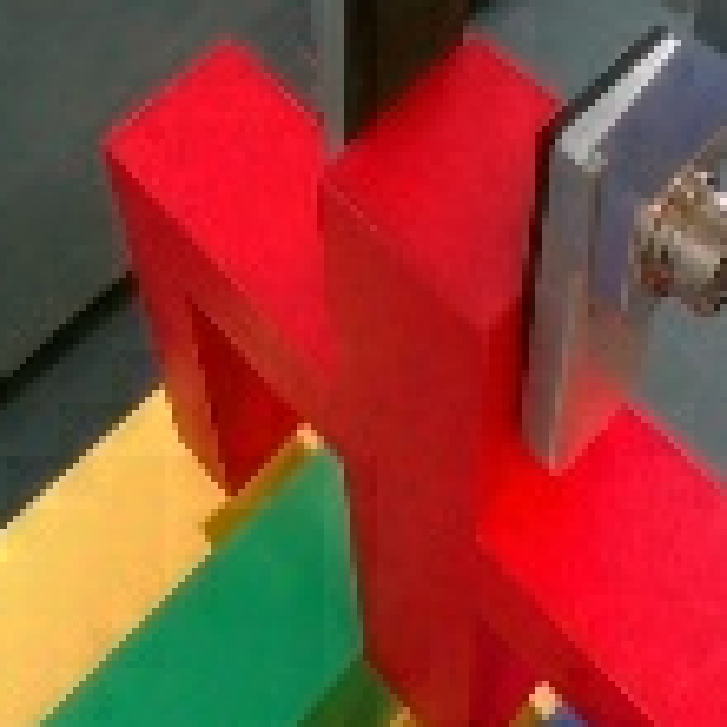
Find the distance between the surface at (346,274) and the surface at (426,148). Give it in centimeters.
1.6

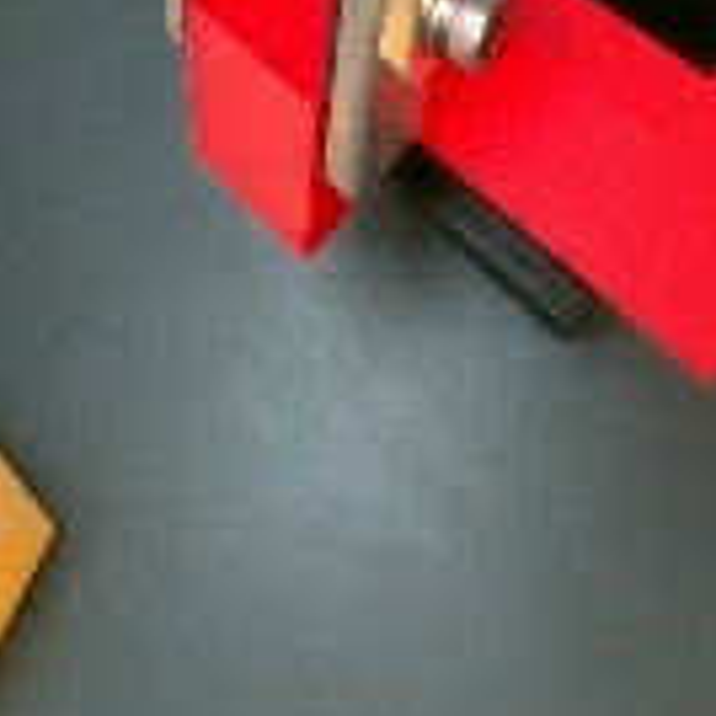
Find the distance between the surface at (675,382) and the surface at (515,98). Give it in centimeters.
8.2

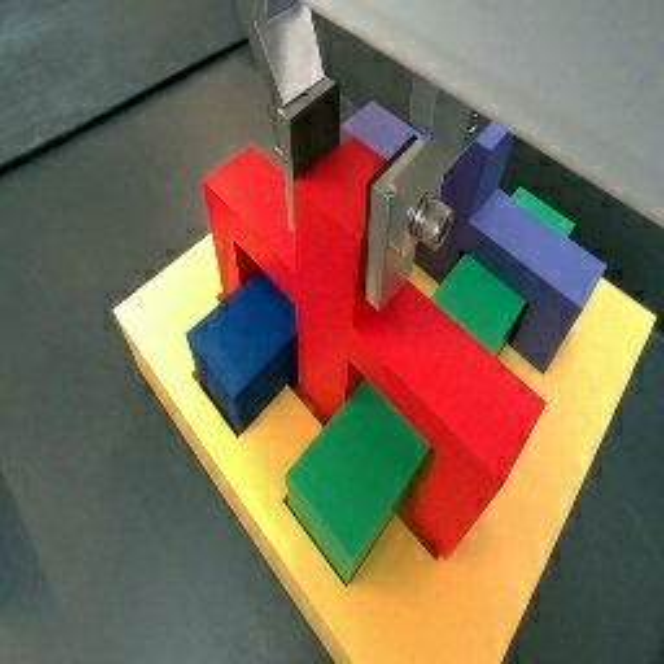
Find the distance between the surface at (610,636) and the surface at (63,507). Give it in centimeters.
30.6

